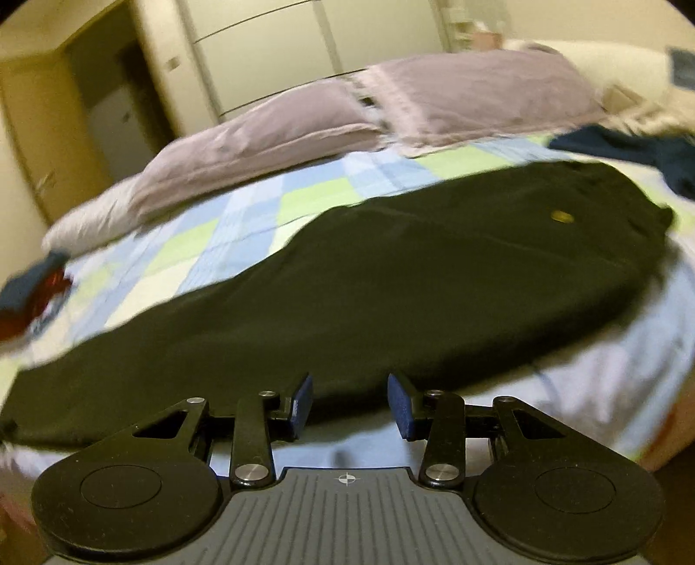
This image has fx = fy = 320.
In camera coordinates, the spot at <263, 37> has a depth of 158.3 cm.
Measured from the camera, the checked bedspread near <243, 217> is 59.1 cm away.
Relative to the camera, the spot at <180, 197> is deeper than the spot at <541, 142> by 20.1 cm.
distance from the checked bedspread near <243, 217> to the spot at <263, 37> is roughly 191.8 cm
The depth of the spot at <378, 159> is 68.6 cm.
